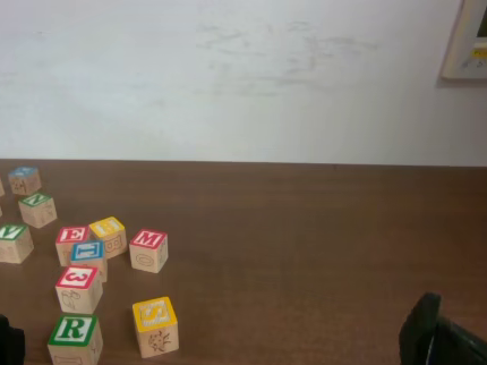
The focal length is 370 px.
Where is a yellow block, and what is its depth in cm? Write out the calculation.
Position in the image: (154, 313)
Edge pixels: (134, 319), (172, 310)
Span in the image = sqrt((172 - 134)**2 + (319 - 310)**2) = 39 px
Real span ~ 3.0 cm
Distance from the camera = focal length * real span / span in the image = 370 * 3.0 / 39 = 28.5 cm
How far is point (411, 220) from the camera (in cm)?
45.7
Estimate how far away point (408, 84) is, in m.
0.54
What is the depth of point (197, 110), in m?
0.59
